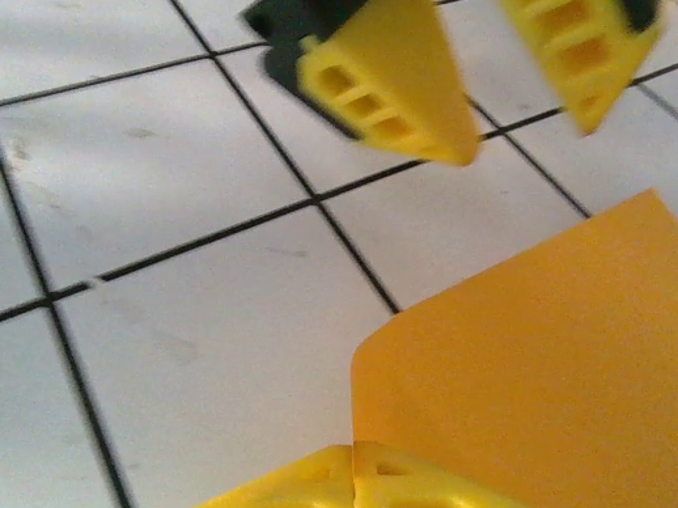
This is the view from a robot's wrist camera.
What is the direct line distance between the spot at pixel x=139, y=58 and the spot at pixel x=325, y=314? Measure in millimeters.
156 mm
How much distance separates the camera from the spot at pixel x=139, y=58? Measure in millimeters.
242 mm
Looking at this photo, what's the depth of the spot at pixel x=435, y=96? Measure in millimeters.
152 mm
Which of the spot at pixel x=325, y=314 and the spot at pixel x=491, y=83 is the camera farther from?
the spot at pixel x=491, y=83
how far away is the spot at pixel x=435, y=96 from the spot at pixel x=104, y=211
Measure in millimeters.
123 mm
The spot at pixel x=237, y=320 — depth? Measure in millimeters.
170 mm
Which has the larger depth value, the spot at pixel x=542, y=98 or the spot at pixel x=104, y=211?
the spot at pixel x=542, y=98
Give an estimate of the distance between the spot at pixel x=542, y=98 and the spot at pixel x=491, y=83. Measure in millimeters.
27 mm
